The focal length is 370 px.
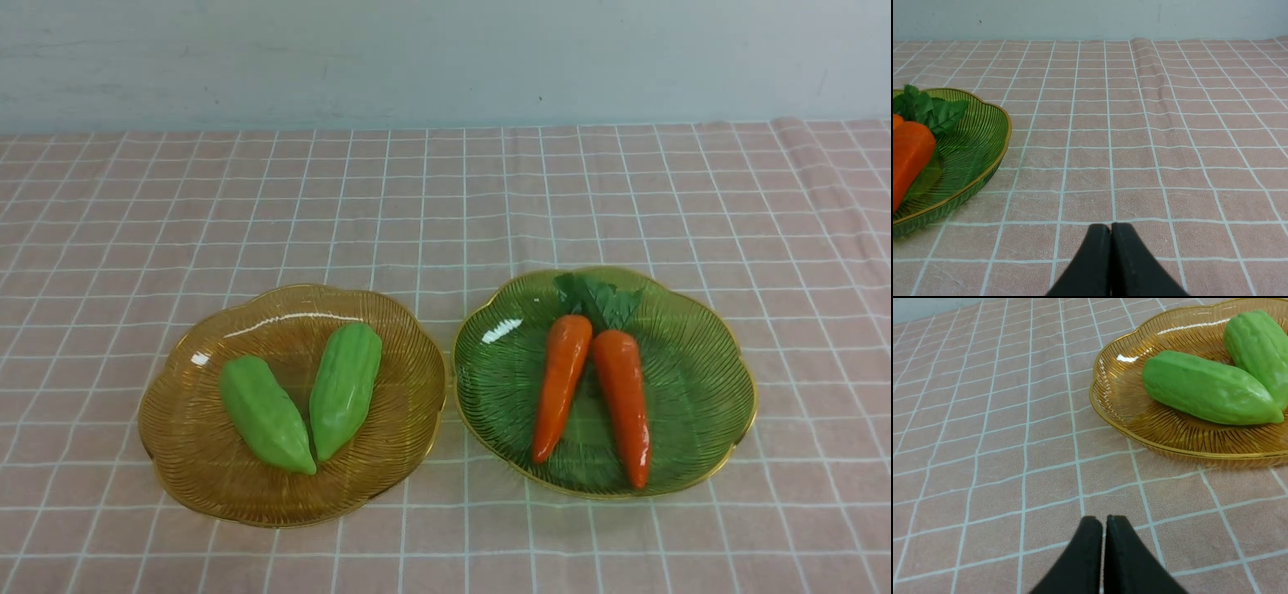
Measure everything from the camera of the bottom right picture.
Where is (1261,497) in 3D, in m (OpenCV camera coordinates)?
(0.118, 0.035, 0.256)

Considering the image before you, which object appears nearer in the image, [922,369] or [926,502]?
[926,502]

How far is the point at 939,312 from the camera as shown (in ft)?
2.368

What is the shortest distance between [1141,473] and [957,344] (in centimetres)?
41.7

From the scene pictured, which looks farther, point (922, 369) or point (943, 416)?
point (922, 369)

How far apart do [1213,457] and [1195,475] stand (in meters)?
0.035

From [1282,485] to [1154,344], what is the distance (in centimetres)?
20.3

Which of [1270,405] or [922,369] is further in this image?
[922,369]

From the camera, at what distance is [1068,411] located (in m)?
0.381

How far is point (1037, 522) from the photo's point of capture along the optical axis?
0.281 m

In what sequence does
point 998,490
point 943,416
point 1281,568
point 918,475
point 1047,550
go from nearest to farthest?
1. point 1281,568
2. point 1047,550
3. point 998,490
4. point 918,475
5. point 943,416

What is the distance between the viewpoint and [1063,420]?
37.2cm

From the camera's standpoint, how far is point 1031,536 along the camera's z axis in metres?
0.272

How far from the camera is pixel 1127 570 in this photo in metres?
0.083

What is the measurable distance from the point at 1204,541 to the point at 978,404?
0.984 feet

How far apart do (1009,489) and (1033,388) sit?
0.519 feet

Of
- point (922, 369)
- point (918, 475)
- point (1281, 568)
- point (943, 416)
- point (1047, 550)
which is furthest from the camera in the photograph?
point (922, 369)

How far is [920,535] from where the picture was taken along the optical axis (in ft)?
0.974

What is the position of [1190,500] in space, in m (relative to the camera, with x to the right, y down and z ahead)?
(0.072, 0.039, 0.265)

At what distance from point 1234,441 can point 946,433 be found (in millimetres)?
288

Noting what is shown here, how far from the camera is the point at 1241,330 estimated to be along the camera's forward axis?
13.29 inches

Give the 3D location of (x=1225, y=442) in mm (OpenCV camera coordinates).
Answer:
(109, -2, 300)

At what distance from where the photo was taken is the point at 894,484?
0.352m
